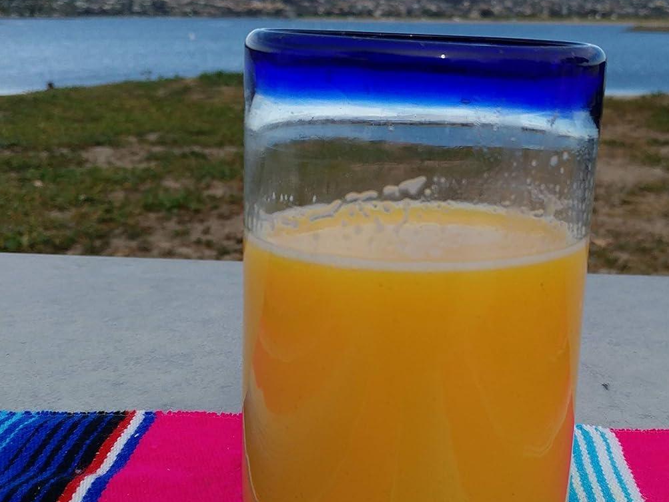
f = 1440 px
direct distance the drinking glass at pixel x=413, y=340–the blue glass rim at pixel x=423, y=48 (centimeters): 6.7
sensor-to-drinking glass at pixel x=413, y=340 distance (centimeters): 32.8
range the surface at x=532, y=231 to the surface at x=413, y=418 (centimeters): 5.3
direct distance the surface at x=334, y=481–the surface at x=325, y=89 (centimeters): 9.3
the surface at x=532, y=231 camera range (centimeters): 34.4
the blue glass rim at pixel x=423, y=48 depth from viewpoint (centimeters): 31.0
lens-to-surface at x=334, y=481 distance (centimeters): 34.0
